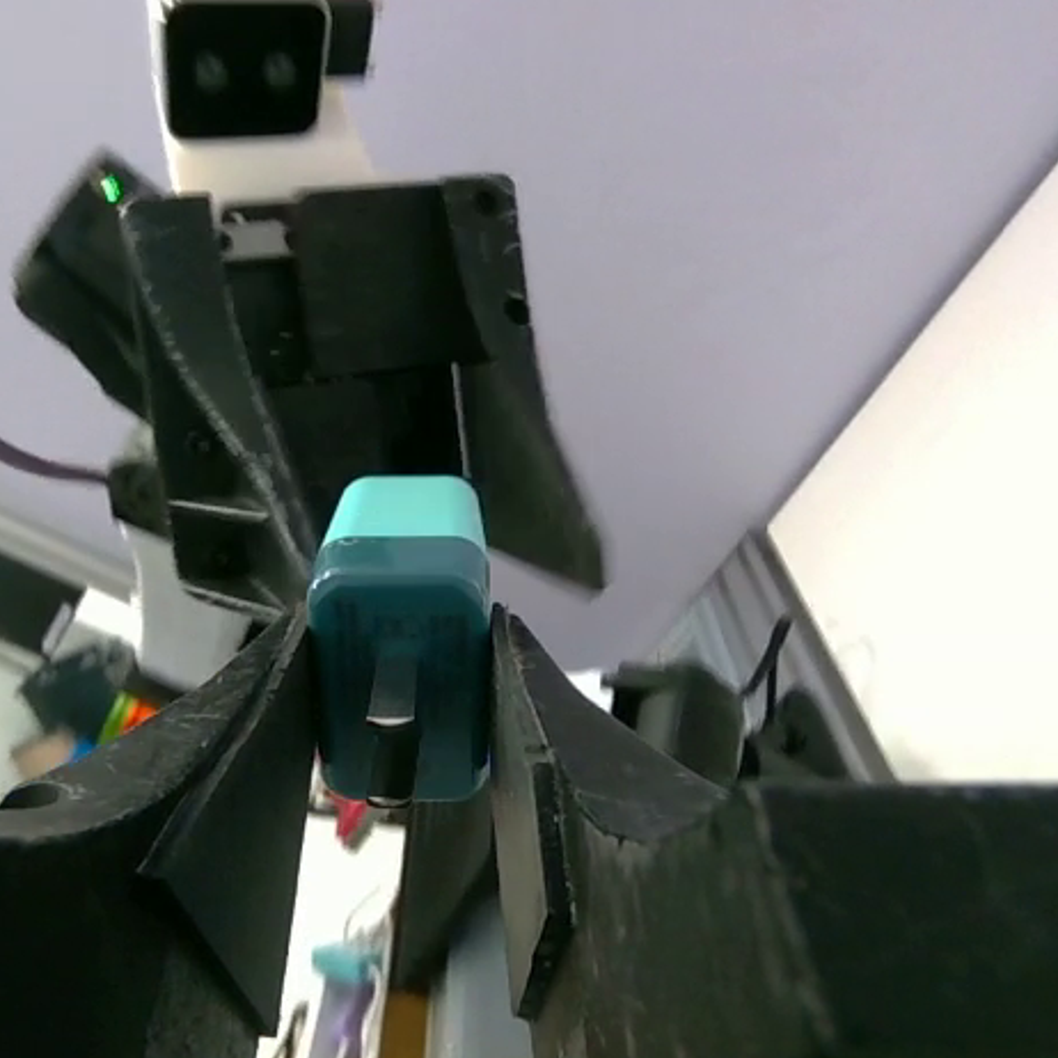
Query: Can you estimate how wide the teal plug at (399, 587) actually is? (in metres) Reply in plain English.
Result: The span of the teal plug at (399, 587) from edge to edge is 0.026 m.
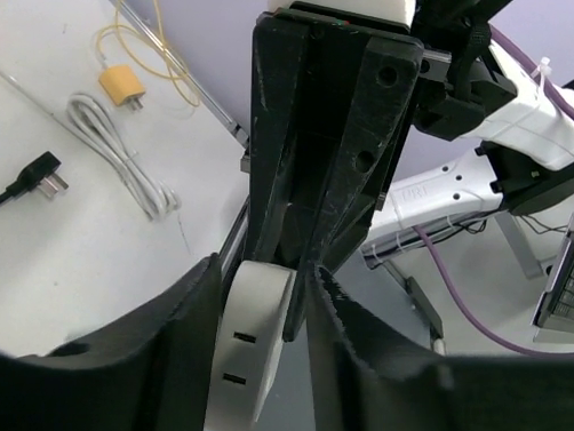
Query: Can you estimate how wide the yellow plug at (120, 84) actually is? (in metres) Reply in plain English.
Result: The span of the yellow plug at (120, 84) from edge to edge is 0.045 m.
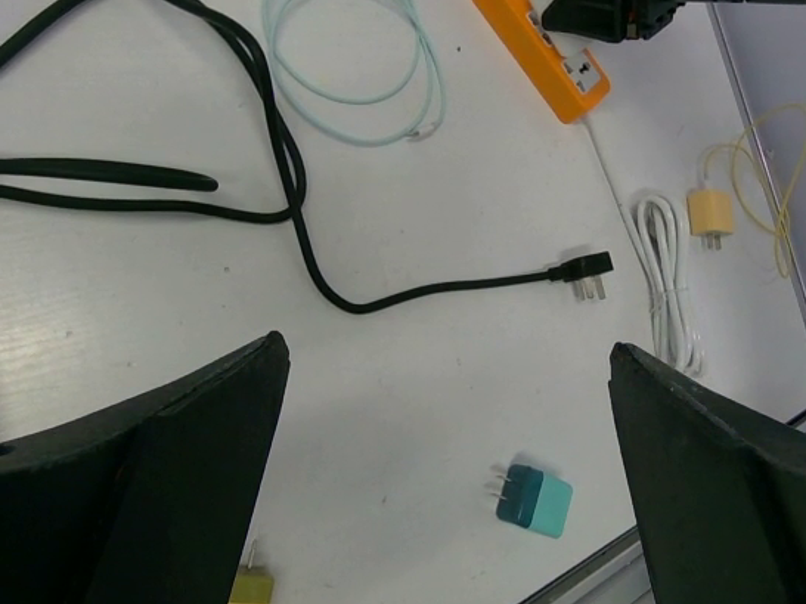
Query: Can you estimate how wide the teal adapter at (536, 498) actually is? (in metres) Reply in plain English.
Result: The span of the teal adapter at (536, 498) from edge to edge is 0.051 m.
